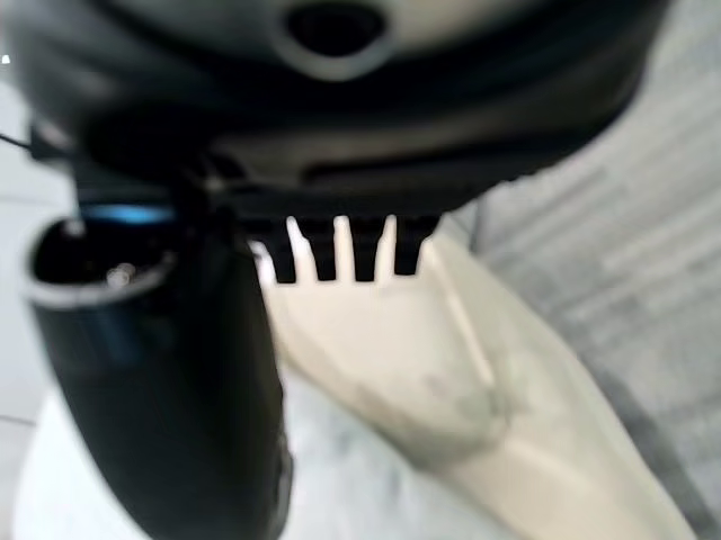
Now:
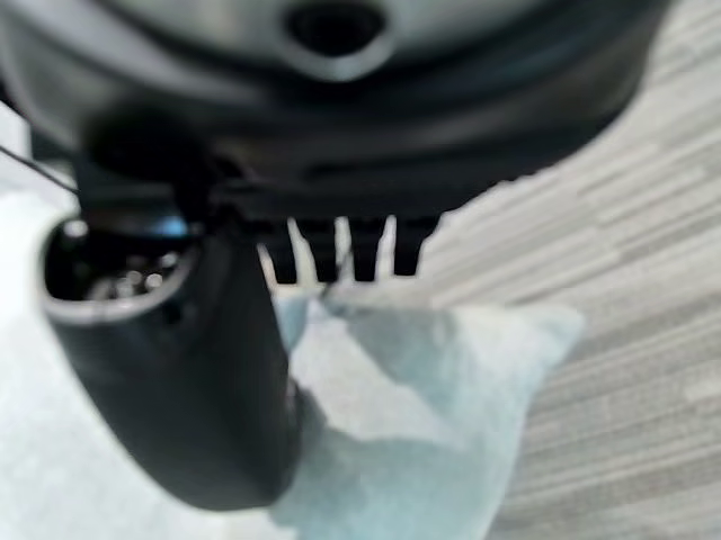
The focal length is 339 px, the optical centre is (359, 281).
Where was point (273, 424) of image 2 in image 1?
on the gripper
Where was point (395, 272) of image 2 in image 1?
on the gripper
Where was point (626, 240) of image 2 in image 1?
out of view
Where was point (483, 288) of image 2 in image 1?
[675, 233]
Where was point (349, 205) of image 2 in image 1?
on the gripper
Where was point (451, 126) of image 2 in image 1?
on the gripper
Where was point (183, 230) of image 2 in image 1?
moved
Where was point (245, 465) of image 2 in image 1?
on the gripper
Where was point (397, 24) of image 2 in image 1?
on the gripper
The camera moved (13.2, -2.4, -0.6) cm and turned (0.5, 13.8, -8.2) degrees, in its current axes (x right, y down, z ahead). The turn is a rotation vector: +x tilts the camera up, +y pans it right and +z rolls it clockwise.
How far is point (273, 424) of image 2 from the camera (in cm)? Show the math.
In image 1: it moves with the camera, so can't triangulate
Depth ≈ 9.4 cm
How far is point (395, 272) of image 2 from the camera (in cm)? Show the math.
In image 1: it moves with the camera, so can't triangulate
Depth ≈ 12.1 cm
